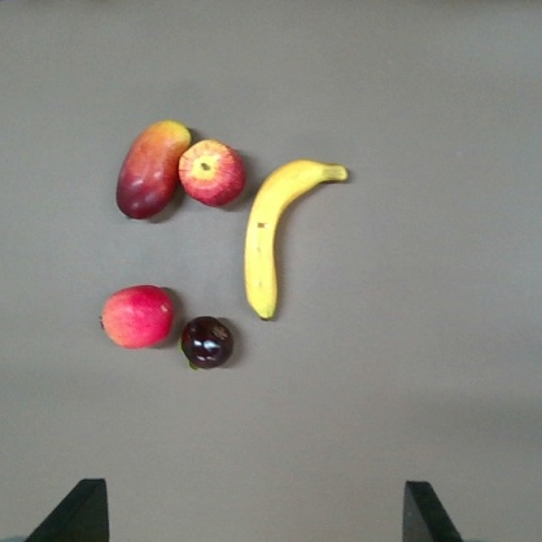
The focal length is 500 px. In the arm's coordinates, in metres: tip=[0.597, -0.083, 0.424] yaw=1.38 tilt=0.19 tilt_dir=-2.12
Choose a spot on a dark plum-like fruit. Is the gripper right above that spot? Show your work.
Dark plum-like fruit: at (206, 344)
Going straight down, the gripper lands at: (344, 361)
Offset right in the picture ~ -0.148 m
Offset up in the picture ~ 0.024 m
Picture right, in the arm's axes = (cos(yaw), sin(yaw)) = (cos(1.38), sin(1.38)) = (0.190, 0.982)
Picture up, in the arm's axes = (-sin(yaw), cos(yaw)) = (-0.982, 0.190)
Move = offset right * picture right + offset up * picture up = -0.148 * (0.190, 0.982) + 0.024 * (-0.982, 0.190) = (-0.052, -0.141) m
Goal = tip + move = (0.597, -0.083) + (-0.052, -0.141) = (0.545, -0.224) m
Length of the move = sqrt((-0.052)**2 + (-0.141)**2) = 0.150 m
Lined up (within 0.02 m)? 0.150 >= 0.02, so no
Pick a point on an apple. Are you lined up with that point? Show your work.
Apple: at (212, 169)
Going straight down, the gripper lands at: (344, 361)
Offset right in the picture ~ -0.133 m
Offset up in the picture ~ 0.214 m
Picture right, in the arm's axes = (cos(yaw), sin(yaw)) = (cos(1.38), sin(1.38)) = (0.190, 0.982)
Picture up, in the arm's axes = (-sin(yaw), cos(yaw)) = (-0.982, 0.190)
Move = offset right * picture right + offset up * picture up = -0.133 * (0.190, 0.982) + 0.214 * (-0.982, 0.190) = (-0.235, -0.090) m
Goal = tip + move = (0.597, -0.083) + (-0.235, -0.090) = (0.362, -0.173) m
Length of the move = sqrt((-0.235)**2 + (-0.090)**2) = 0.252 m
Lined up (within 0.02 m)? 0.252 >= 0.02, so no
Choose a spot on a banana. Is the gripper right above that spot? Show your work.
Banana: at (296, 178)
Going straight down, the gripper lands at: (344, 361)
Offset right in the picture ~ -0.046 m
Offset up in the picture ~ 0.205 m
Picture right, in the arm's axes = (cos(yaw), sin(yaw)) = (cos(1.38), sin(1.38)) = (0.190, 0.982)
Picture up, in the arm's axes = (-sin(yaw), cos(yaw)) = (-0.982, 0.190)
Move = offset right * picture right + offset up * picture up = -0.046 * (0.190, 0.982) + 0.205 * (-0.982, 0.190) = (-0.210, -0.006) m
Goal = tip + move = (0.597, -0.083) + (-0.210, -0.006) = (0.387, -0.089) m
Length of the move = sqrt((-0.210)**2 + (-0.006)**2) = 0.210 m
Lined up (within 0.02 m)? 0.210 >= 0.02, so no
